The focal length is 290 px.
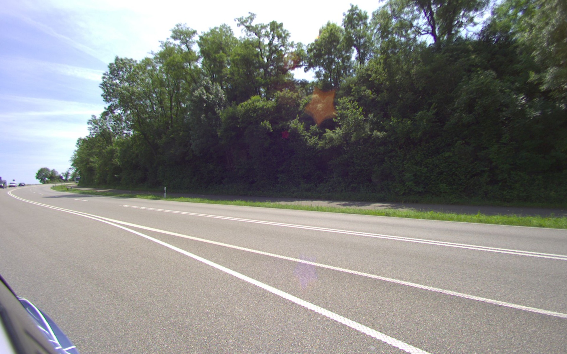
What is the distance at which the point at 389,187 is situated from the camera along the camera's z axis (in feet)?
63.7

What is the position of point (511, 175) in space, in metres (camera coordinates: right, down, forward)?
(13.77, 0.00, 17.44)

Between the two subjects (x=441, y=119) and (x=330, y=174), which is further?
(x=330, y=174)

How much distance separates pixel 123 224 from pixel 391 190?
51.6ft

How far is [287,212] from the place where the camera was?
45.2 feet

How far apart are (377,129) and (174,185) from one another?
2740 centimetres

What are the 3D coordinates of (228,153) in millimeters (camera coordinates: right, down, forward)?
(-5986, -2619, 34744)

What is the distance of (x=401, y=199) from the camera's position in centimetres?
1817

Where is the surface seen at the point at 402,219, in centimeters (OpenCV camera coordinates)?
(440, 151, 1054)

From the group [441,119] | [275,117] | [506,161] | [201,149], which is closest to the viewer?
[506,161]

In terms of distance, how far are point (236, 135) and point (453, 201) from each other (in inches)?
744

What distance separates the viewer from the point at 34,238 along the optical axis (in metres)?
8.03

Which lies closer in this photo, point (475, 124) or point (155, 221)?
point (155, 221)

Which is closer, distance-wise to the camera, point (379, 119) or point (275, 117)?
point (379, 119)

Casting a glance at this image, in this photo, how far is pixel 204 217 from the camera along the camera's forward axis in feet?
40.0

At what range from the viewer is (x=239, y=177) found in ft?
106

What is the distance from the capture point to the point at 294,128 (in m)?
24.5

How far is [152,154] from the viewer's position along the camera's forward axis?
4613 centimetres

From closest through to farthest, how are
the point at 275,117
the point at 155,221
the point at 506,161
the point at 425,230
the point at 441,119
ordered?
the point at 425,230, the point at 155,221, the point at 506,161, the point at 441,119, the point at 275,117

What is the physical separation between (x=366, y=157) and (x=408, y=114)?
4063mm

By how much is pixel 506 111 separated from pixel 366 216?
1107cm

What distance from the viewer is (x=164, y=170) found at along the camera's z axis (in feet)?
135

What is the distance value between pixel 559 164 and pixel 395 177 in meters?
8.57
